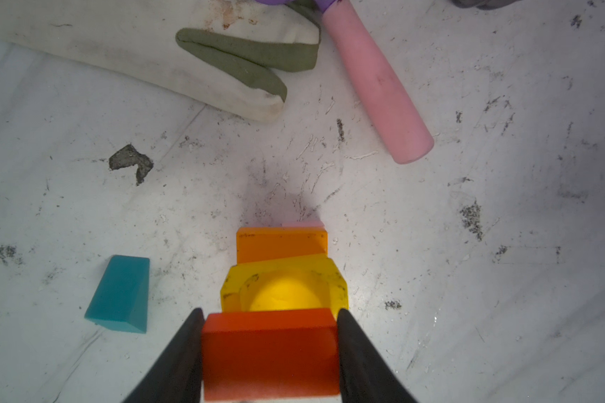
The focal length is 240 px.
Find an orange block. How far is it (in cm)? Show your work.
Location: (277, 242)
Edge pixels: (236, 245), (327, 244)
Size in pixels = sqrt((327 - 236)**2 + (245 - 244)**2) = 91 px
True size ~ 5.7 cm
Depth = focal length * true size / size in pixels = 240 * 5.7 / 91 = 15.0 cm
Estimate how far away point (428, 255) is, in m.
0.181
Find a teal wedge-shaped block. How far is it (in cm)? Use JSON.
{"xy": [117, 309], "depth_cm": 16.2}
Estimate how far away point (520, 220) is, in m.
0.177
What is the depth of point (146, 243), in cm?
18.2
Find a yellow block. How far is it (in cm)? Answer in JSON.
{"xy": [303, 281], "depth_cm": 11.1}
